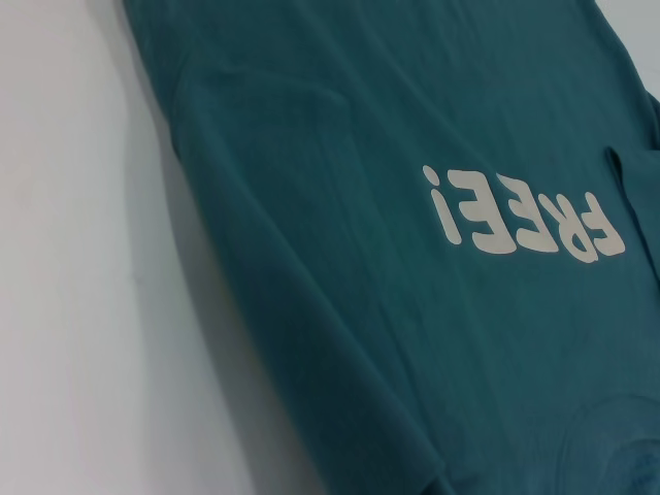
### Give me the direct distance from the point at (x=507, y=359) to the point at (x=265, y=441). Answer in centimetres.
Approx. 13.6 cm.

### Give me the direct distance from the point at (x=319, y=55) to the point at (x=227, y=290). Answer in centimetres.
Approx. 15.1 cm.

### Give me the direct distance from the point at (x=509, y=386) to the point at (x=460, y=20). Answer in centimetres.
Approx. 28.1 cm.

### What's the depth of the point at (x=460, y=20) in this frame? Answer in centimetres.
Approx. 45.4 cm.

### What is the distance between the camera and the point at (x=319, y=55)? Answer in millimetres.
Approx. 328 mm.

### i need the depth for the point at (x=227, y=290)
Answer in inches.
Approx. 9.4 in.

